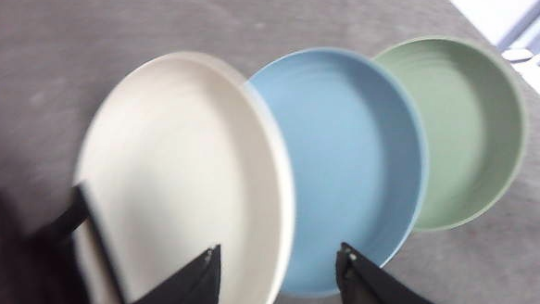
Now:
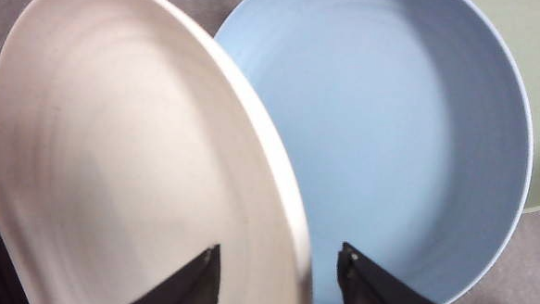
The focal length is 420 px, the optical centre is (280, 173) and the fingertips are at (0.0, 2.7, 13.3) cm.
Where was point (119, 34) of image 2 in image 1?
[183, 90]
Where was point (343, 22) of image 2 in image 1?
[315, 91]
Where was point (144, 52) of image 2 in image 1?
[197, 102]
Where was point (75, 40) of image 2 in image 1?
[156, 97]
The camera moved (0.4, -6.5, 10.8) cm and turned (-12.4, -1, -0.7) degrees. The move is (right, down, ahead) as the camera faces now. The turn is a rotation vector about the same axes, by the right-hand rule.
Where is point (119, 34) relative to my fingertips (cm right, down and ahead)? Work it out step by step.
In image 1: (183, 90)
Lens distortion: small
Corrected for the turn = (183, 90) rotated by (12.4, 1, 0.7) degrees = (186, -11)
Shift in x = 186 - 119 = 67 px
Pixels from centre = 186 - 280 = -94 px
Depth = (focal length * move right - pixels from centre * move ahead) / shift = (420 * 0.4 - (-94) * 10.8) / 67 = (168 - (-1015.2)) / 67 = 1183.2 / 67 = 17.7 cm
Right of the camera = (x - centre x) * depth / focal length = (119 - 280) * 17.7 / 420 = -6.8 cm
Down from the camera = (y - centre y) * depth / focal length = (34 - 173) * 17.7 / 420 = -5.9 cm
Offset = (right, down, depth) - fingertips = (-6.8, -5.9, 17.7) - (0.0, 2.7, 13.3) = (-6.8, -8.6, 4.4) cm
Between the fingers? no
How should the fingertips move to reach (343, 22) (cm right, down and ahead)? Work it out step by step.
In image 1: (315, 91)
Lens distortion: small
Corrected for the turn = (315, 91) rotated by (12.4, 1, 0.7) degrees = (327, -9)
Shift in y = -9 - 22 = -31 px
Pixels from centre = -9 - 173 = -182 px
Depth = (focal length * move down - pixels from centre * move ahead) / shift = (420 * (-6.5) - (-182) * 10.8) / (-31) = (-2730 - (-1965.6)) / (-31) = -764.4 / (-31) = 24.7 cm
Right of the camera = (x - centre x) * depth / focal length = (343 - 280) * 24.7 / 420 = 3.7 cm
Down from the camera = (y - centre y) * depth / focal length = (22 - 173) * 24.7 / 420 = -8.9 cm
Offset = (right, down, depth) - fingertips = (3.7, -8.9, 24.7) - (0.0, 2.7, 13.3) = (3.7, -11.6, 11.4) cm
Between the fingers? no
